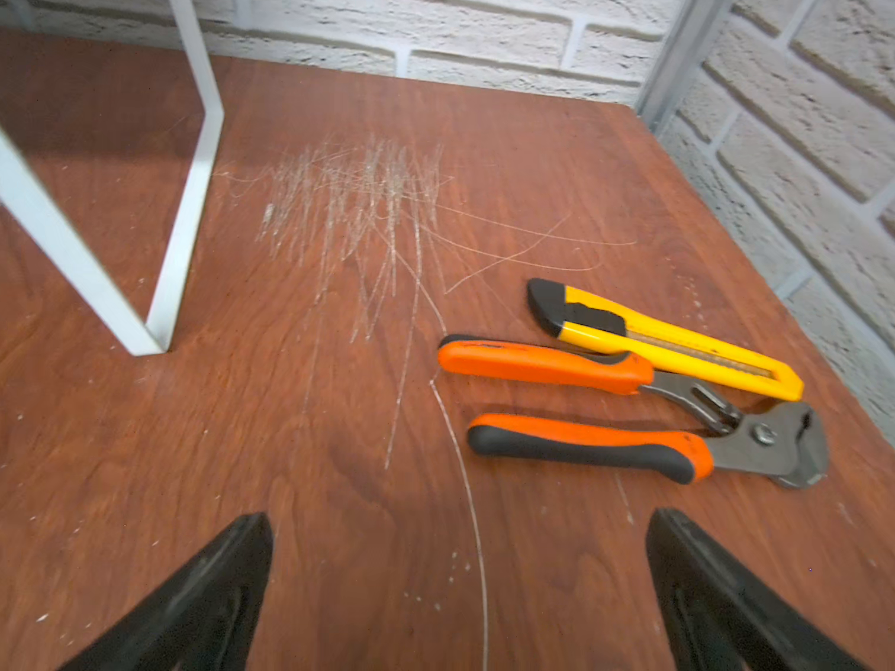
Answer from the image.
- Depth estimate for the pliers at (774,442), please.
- Roughly 19.9 centimeters.
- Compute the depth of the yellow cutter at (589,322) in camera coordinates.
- Depth: 21.7 centimeters.
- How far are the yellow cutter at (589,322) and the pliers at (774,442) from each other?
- It's about 10.5 centimeters.
